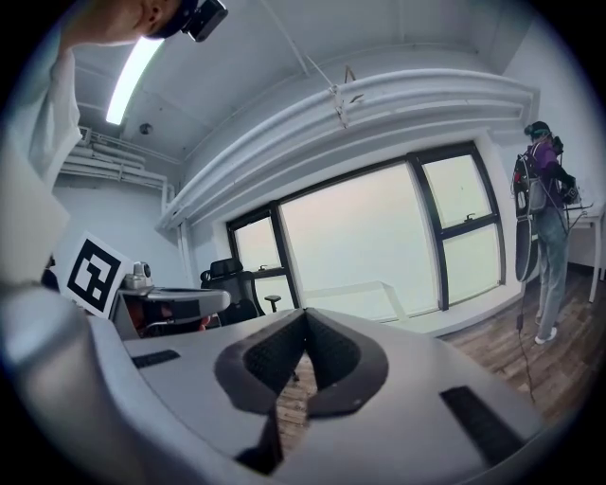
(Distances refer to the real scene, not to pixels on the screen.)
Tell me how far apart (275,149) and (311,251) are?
1.164 metres

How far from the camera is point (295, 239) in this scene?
1.784 meters

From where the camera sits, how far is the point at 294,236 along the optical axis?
1.792 m

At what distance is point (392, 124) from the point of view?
100.1 cm

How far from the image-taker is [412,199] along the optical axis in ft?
4.177

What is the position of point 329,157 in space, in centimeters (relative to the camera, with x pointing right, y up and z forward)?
(23.7, 77.2, 124.8)

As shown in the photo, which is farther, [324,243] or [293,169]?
[324,243]

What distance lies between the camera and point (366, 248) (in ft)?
4.831

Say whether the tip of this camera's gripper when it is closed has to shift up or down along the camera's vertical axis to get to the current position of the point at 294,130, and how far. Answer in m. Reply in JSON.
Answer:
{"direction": "up", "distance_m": 0.937}

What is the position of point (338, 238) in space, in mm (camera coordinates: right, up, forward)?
(377, 1, 1586)

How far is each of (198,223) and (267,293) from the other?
165.5cm

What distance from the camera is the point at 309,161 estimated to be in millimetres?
1333

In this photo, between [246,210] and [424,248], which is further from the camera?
[246,210]

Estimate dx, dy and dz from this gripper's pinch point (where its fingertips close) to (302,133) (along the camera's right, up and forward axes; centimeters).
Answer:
(-1.5, 90.9, 89.9)

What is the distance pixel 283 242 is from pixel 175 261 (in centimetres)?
198.0

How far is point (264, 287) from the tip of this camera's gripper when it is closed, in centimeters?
204.6

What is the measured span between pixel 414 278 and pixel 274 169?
194.9 cm

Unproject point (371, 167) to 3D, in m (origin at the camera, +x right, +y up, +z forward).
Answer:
(0.720, 0.772, 1.371)

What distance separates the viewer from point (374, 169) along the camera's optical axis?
4.497 feet

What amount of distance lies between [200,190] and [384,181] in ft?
6.802

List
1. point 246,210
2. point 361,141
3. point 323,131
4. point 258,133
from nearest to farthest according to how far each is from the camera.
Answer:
point 258,133, point 323,131, point 361,141, point 246,210

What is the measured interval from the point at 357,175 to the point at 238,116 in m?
1.847

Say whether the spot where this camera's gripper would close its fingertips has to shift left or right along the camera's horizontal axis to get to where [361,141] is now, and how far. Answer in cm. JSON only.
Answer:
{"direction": "right", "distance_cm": 52.8}

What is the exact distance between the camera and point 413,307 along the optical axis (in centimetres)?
127.4

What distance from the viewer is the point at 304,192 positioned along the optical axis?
65.82 inches

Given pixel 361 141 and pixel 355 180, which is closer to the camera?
pixel 361 141

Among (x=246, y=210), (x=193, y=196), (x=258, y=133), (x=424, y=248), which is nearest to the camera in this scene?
(x=258, y=133)
